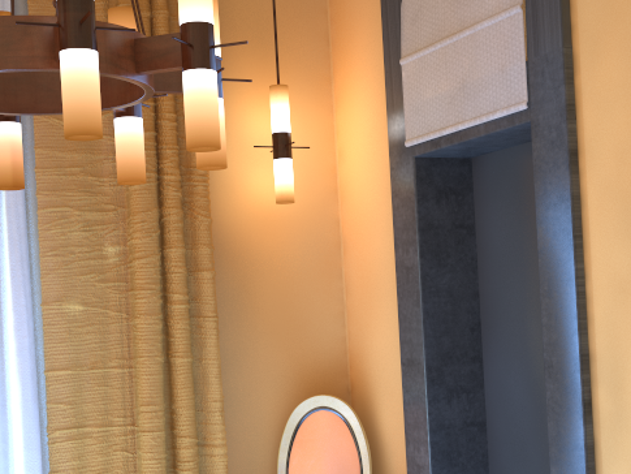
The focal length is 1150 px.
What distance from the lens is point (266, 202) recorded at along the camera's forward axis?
547 centimetres

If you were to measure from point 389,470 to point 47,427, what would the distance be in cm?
153

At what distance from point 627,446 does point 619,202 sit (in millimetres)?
796

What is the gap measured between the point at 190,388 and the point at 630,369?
206cm

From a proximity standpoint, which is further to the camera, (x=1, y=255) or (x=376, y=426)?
(x=376, y=426)

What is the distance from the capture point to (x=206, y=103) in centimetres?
296

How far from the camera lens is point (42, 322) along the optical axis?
4925mm

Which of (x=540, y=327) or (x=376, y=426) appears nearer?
(x=540, y=327)

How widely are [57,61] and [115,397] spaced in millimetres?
2359

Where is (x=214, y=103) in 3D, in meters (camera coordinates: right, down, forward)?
(-0.25, -0.34, 2.97)

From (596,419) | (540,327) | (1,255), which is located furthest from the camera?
(1,255)

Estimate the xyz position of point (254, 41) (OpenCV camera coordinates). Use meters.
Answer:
(-0.28, -0.91, 5.52)

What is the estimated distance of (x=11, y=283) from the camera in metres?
4.80

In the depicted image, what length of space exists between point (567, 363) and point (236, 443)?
192 cm

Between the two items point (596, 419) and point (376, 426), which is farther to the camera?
point (376, 426)

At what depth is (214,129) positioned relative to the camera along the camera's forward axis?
9.72 feet

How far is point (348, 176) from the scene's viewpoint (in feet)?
18.2

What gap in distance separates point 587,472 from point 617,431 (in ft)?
0.63

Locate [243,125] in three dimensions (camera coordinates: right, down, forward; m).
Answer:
(-0.33, -0.51, 5.46)

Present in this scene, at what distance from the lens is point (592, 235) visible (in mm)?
3853

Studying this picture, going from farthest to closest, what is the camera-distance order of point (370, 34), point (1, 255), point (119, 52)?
point (370, 34) > point (1, 255) > point (119, 52)

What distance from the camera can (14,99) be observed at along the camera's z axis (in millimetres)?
3428

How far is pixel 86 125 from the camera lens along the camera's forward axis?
2685 millimetres
